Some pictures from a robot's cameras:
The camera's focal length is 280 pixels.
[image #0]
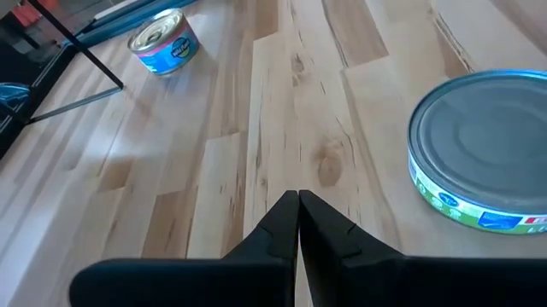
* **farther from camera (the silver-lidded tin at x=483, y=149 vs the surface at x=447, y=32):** The surface at x=447, y=32
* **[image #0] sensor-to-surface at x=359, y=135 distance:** 203 mm
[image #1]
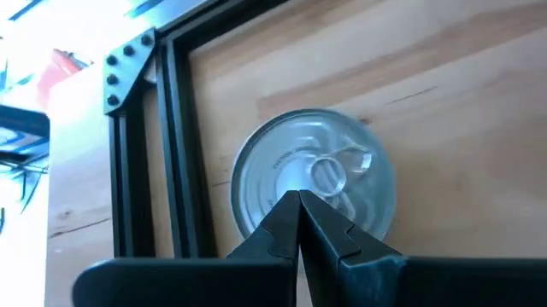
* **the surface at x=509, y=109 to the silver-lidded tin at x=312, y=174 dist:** 108 mm
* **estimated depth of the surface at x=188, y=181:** 195 mm
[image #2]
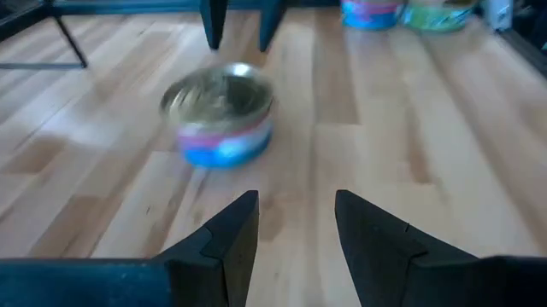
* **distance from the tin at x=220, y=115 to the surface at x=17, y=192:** 173 mm
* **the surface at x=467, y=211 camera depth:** 175 mm
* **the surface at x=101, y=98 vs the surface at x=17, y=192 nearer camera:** The surface at x=17, y=192
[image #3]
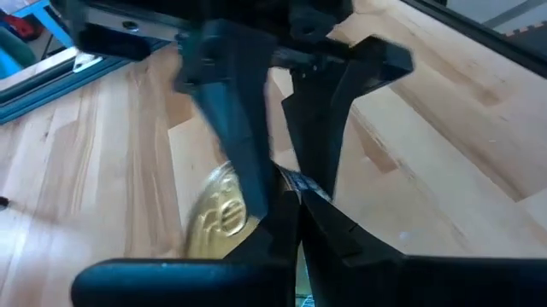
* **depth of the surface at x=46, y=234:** 272 mm
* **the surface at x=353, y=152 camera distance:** 226 mm
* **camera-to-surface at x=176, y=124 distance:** 317 mm
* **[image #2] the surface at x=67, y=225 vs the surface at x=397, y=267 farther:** The surface at x=67, y=225
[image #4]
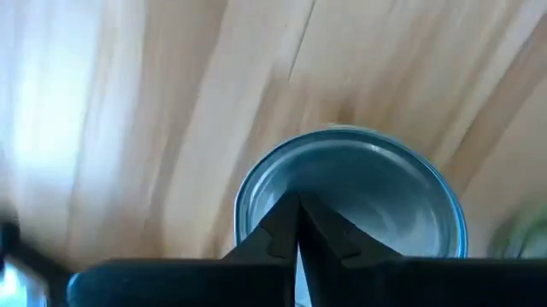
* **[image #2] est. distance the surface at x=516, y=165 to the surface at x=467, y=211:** 64 mm
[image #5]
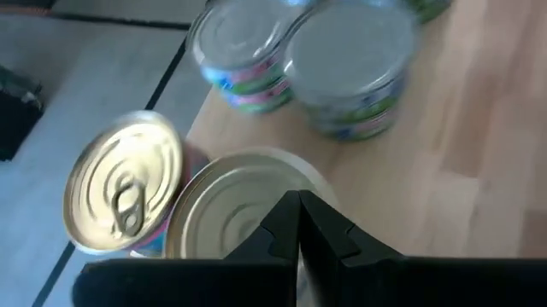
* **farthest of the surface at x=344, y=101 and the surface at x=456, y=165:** The surface at x=456, y=165
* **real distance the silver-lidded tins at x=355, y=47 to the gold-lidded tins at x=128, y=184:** 155 mm
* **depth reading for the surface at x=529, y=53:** 338 mm
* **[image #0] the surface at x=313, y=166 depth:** 202 mm
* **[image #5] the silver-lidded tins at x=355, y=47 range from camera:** 164 mm
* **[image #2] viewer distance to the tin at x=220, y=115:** 194 mm
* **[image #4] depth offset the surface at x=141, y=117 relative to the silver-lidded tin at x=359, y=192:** 37 mm
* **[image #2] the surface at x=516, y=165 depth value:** 198 mm
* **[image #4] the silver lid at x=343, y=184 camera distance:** 113 mm
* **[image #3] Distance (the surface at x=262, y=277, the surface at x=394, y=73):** 158 mm
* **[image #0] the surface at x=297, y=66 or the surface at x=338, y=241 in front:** The surface at x=338, y=241
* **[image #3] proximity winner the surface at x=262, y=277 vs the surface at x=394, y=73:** The surface at x=262, y=277
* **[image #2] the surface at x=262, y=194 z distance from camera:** 196 mm
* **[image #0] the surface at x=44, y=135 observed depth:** 403 mm
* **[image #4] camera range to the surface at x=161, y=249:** 170 mm
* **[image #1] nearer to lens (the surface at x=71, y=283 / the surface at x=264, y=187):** The surface at x=264, y=187
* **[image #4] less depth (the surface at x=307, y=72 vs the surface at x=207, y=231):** The surface at x=307, y=72
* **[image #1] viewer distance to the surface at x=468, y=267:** 35 mm
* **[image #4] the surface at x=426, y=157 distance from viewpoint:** 117 mm
